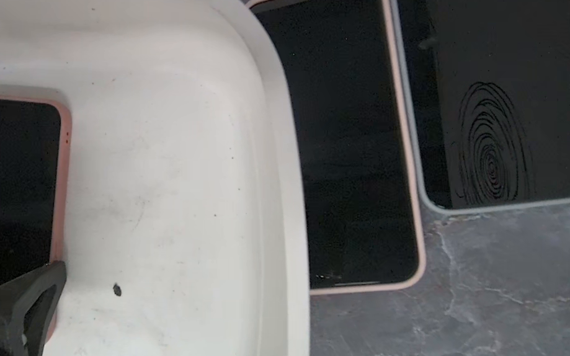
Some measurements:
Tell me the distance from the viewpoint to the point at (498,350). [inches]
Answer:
~9.8 in
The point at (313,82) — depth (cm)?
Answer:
~23.2 cm
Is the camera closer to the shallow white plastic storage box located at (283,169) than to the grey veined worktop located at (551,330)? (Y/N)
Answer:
Y
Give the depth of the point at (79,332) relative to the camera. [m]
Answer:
~0.247 m
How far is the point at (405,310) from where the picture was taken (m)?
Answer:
~0.249 m
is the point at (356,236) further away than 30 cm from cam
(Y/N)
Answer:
N
